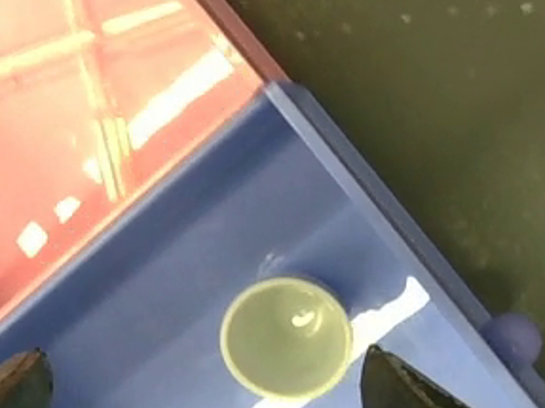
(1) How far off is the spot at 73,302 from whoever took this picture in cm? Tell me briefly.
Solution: Maybe 30 cm.
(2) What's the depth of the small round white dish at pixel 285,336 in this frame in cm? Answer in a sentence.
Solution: It's 26 cm away.
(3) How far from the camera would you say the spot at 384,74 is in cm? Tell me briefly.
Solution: About 28 cm.
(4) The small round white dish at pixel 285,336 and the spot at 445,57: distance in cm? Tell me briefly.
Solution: About 11 cm.
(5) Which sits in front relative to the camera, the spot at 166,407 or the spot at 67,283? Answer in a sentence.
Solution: The closer one is the spot at 67,283.
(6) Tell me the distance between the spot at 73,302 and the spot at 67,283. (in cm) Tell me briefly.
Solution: Best guess: 5 cm.
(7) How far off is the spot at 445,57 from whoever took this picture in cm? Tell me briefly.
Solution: About 27 cm from the camera.
